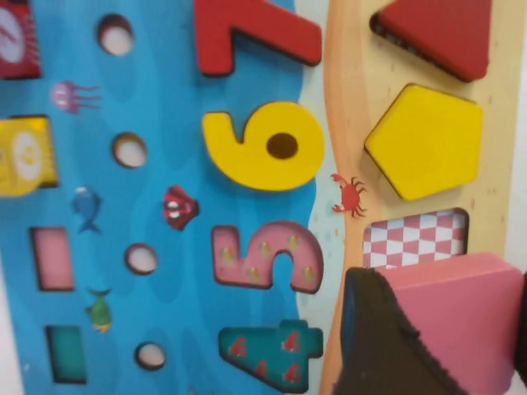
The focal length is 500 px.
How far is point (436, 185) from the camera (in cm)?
15.8
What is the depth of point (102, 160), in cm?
17.3
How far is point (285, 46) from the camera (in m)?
0.152
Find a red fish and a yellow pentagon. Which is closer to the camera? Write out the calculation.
Red fish: at (291, 345), depth ≈ 18.5 cm
Yellow pentagon: at (423, 144), depth ≈ 15.6 cm
Depths: 15.6 < 18.5
Closer to the camera: yellow pentagon
